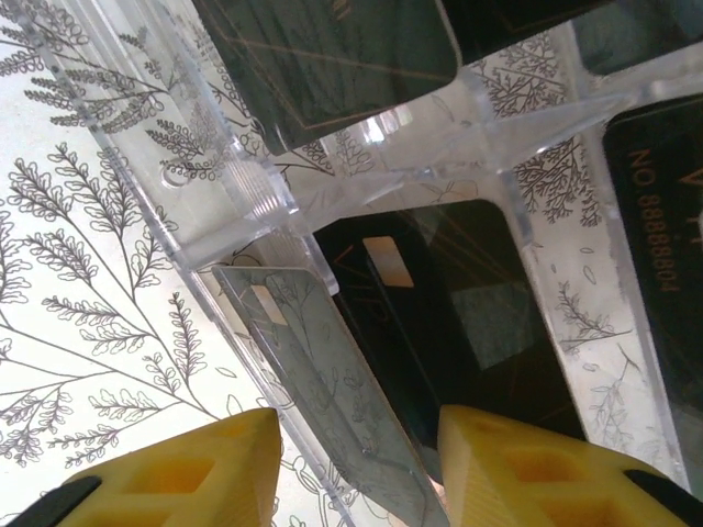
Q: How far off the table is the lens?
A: 122 mm
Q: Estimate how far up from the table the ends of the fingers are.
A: 43 mm
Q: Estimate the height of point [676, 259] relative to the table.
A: 74 mm
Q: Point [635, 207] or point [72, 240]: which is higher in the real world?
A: point [635, 207]
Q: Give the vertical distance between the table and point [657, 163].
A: 73 mm
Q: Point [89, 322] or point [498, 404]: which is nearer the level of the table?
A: point [89, 322]
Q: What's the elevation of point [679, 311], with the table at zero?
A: 73 mm
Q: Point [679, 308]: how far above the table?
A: 73 mm
